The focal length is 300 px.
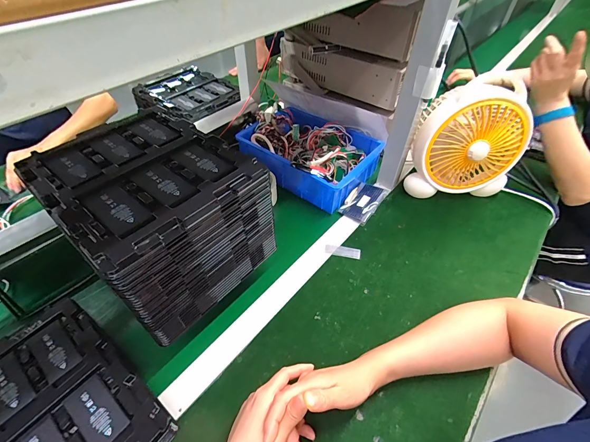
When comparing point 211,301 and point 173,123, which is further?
point 173,123

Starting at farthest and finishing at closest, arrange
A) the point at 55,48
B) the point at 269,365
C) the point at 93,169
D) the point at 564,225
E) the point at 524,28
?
the point at 524,28 → the point at 564,225 → the point at 269,365 → the point at 93,169 → the point at 55,48

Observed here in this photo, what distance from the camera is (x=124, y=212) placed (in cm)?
33.6

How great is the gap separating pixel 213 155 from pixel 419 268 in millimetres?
404

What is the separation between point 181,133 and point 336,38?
492 mm

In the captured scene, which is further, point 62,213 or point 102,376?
point 102,376

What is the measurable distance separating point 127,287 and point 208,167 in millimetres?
173

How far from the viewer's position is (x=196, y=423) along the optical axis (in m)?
0.390

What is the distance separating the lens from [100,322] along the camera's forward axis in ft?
1.631

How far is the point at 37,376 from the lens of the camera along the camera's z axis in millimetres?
396

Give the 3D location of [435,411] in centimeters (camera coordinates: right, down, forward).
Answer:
(18.6, 25.2, 39.7)

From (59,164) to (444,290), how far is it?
61.5 centimetres

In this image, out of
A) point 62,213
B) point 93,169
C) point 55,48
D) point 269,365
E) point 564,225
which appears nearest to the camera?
point 55,48

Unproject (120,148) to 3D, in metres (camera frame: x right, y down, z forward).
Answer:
(-0.248, -0.104, 0.426)

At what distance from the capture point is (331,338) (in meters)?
0.460

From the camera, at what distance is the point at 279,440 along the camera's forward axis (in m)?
0.320

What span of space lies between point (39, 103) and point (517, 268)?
67.7cm

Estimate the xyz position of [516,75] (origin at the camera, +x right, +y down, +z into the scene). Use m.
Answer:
(0.756, -0.499, 1.025)

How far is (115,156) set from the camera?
414 millimetres

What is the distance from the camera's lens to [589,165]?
26.31 inches

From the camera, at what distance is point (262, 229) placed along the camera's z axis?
0.445 meters

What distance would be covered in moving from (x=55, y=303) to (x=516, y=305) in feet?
2.248

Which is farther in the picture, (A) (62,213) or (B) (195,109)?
(B) (195,109)
